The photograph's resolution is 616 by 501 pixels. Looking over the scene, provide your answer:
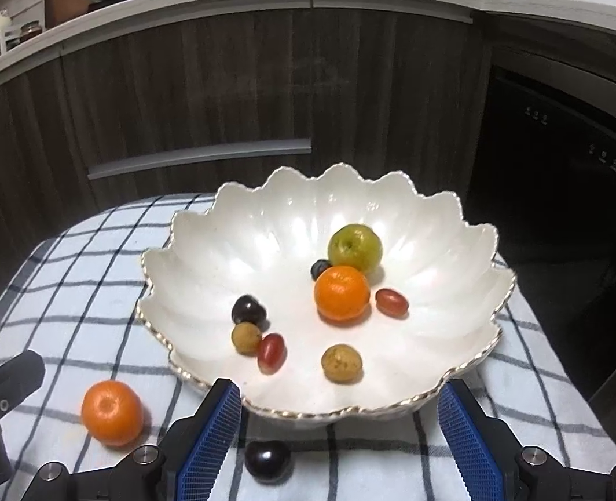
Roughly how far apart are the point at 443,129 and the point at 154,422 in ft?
2.75

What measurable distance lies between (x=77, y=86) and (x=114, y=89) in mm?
109

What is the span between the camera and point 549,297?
21.34 inches

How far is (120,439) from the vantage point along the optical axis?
7.42 inches

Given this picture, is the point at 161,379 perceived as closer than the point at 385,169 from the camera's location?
Yes

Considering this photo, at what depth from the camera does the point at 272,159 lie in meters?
0.83

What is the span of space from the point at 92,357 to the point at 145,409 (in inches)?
3.23

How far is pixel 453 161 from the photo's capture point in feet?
2.78

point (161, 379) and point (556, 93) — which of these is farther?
point (556, 93)

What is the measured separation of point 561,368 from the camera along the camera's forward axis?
0.745 feet

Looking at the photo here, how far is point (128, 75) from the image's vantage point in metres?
0.67

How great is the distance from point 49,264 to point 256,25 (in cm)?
59.5

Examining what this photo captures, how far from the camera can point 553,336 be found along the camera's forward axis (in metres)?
0.53

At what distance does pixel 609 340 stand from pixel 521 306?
0.912ft

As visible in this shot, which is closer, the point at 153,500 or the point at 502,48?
the point at 153,500

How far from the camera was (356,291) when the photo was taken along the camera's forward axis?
0.27 metres

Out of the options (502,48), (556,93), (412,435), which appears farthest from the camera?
(502,48)

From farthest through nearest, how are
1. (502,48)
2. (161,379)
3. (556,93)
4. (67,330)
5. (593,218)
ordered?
1. (502,48)
2. (556,93)
3. (593,218)
4. (67,330)
5. (161,379)

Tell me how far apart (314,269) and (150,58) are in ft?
2.18

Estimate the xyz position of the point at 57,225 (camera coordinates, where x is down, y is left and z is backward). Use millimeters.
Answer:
(-94, 745, -866)

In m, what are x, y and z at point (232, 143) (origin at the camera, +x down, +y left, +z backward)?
(-0.252, 0.179, -0.799)

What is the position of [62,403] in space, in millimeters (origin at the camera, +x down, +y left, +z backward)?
(117, 208, -223)

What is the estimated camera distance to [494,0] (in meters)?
0.53
